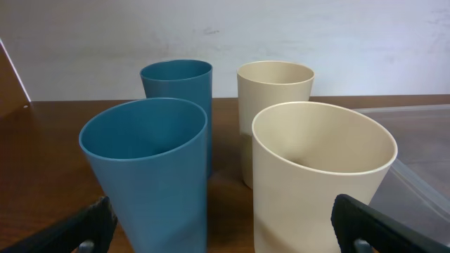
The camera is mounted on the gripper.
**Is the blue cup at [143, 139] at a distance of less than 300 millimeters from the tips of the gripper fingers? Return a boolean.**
true

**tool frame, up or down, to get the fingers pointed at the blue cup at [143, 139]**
down

